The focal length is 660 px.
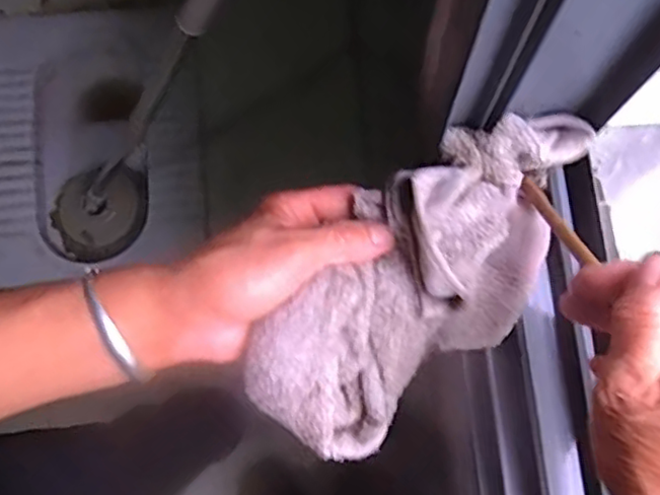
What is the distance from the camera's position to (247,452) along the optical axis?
43.89 inches

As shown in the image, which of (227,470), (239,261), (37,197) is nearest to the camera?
(239,261)

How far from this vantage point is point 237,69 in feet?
4.412

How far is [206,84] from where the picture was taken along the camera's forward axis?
1345mm

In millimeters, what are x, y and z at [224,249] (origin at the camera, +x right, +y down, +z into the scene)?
(-49, 1, 314)

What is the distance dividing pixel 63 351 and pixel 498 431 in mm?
227

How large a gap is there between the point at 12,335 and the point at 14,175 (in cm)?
113.2

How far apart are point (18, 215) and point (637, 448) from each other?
130.8 centimetres

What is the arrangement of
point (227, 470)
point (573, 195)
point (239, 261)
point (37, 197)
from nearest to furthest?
1. point (239, 261)
2. point (573, 195)
3. point (227, 470)
4. point (37, 197)

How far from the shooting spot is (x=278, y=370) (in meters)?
0.318

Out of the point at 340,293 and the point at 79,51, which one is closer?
the point at 340,293

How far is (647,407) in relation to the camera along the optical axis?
229 mm

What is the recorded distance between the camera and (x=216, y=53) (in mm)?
1347

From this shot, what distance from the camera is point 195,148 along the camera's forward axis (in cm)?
133.3

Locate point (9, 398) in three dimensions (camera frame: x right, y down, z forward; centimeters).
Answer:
(-15.1, 7.1, 31.9)

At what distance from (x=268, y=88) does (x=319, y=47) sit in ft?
0.477

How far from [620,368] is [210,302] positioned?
0.590ft

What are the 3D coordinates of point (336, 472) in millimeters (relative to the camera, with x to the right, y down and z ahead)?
(10, 375, 1105)

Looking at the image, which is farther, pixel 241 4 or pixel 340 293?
pixel 241 4

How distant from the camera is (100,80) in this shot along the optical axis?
143.9cm

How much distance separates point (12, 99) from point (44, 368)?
1213 millimetres

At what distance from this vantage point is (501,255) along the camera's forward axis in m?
0.356

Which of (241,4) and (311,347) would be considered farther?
(241,4)
